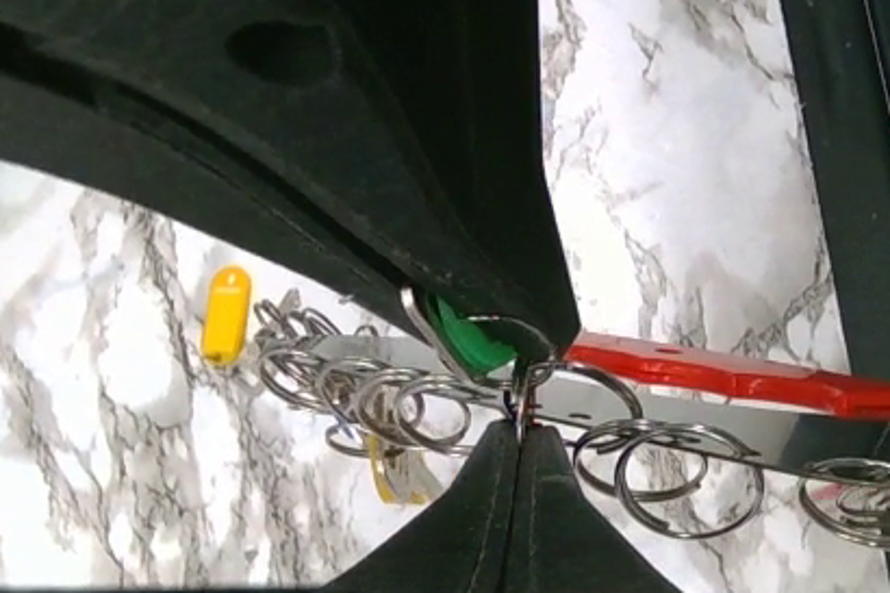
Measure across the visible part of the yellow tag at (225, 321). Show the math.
Actual span ≈ 4.8 cm
Opposite edges: (218, 363), (235, 266)
Span in pixels = √((235 − 218)² + (363 − 266)²) = 98 px
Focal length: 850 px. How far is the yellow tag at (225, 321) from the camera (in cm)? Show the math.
Depth = focal length × actual span ÷ span in pixels = 850 × 4.8 ÷ 98 = 41.6 cm
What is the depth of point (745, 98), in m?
0.369
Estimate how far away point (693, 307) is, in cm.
35.9
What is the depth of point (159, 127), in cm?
7.9
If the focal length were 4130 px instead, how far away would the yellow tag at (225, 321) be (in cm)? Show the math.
Depth = focal length × actual span ÷ span in pixels = 4130 × 4.8 ÷ 98 = 202.3 cm
